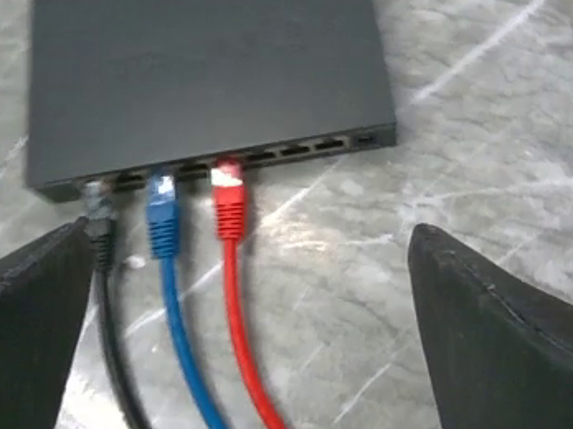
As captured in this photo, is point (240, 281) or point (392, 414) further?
point (240, 281)

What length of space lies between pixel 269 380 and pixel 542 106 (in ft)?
0.526

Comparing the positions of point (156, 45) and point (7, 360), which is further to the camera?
point (156, 45)

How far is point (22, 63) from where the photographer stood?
32.2 centimetres

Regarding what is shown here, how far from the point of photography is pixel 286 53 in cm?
27.2

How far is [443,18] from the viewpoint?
293 millimetres

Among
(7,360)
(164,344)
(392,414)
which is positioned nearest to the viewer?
(7,360)

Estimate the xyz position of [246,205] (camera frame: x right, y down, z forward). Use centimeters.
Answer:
(-1.7, -0.4, 28.3)

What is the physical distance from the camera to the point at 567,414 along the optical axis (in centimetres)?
7.4

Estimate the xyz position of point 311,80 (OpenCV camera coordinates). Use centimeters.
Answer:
(1.0, -5.6, 26.7)

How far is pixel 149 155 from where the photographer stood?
269 mm

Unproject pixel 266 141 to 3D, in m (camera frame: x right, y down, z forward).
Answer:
(-0.008, -0.030, 0.263)

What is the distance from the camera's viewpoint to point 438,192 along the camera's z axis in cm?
27.2

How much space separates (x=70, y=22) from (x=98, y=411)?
17.2 centimetres

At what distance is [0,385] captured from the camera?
0.105 m

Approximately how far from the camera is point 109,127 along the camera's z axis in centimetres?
27.5

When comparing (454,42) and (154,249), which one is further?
(454,42)

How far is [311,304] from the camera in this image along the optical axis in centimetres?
26.8

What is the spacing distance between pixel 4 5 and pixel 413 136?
226 millimetres

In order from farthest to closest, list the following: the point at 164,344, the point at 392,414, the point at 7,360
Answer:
the point at 164,344
the point at 392,414
the point at 7,360

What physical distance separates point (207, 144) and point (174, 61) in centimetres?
4.3

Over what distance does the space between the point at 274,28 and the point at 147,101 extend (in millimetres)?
63

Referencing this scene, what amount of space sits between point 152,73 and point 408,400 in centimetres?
17.0
